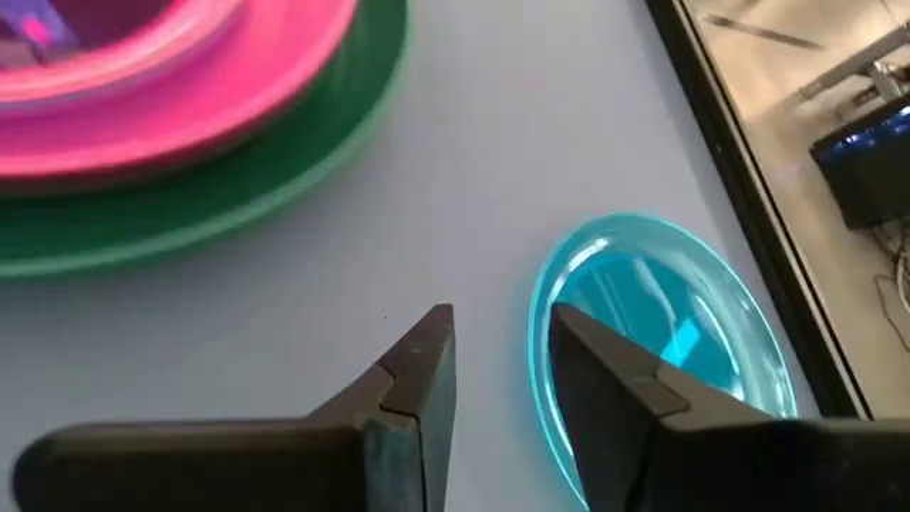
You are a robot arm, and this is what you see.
finger alignment to the big green plate at x=87, y=232: 104mm left; 21mm up
side offset from the gripper to the hot pink plate at x=144, y=80: 94mm left
depth reading for the blue plate at x=633, y=270: 239mm
the hot pink plate at x=144, y=80 depth: 121mm
Wrist camera up/down from the gripper axis toward the hot pink plate at x=144, y=80: up
jaw tips to the big green plate at x=87, y=232 forward along the tool axis: 14mm
